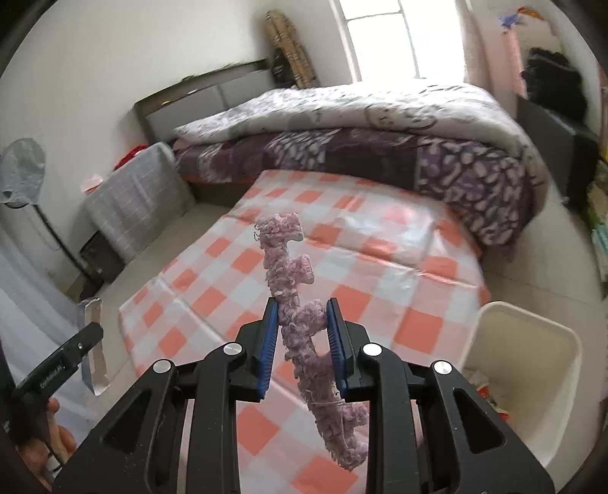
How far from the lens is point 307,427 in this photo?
21.7 cm

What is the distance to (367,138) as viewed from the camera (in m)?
0.565

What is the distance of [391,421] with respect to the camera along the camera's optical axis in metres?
0.044

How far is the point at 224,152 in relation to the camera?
0.965 m

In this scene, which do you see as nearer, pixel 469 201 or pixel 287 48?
pixel 469 201

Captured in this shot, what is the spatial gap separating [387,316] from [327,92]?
5.823ft

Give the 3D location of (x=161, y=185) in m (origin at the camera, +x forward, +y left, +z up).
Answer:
(1.256, 0.907, 0.401)

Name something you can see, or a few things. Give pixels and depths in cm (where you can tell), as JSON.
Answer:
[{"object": "white trash bin", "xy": [532, 349]}, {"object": "fuzzy purple strip", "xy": [288, 266], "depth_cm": 13.3}]

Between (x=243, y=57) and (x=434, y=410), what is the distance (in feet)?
9.031

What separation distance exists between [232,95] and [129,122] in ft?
3.195

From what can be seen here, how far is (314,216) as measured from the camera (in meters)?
0.501

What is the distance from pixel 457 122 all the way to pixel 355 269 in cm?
45.6

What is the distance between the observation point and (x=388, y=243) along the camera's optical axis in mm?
394

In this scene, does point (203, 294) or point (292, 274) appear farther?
point (203, 294)

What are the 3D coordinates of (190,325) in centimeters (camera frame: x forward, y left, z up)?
(37.6, 20.7, -14.0)

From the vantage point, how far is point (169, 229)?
4.372 ft

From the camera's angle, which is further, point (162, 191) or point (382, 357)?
point (162, 191)

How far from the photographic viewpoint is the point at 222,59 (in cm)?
162.7
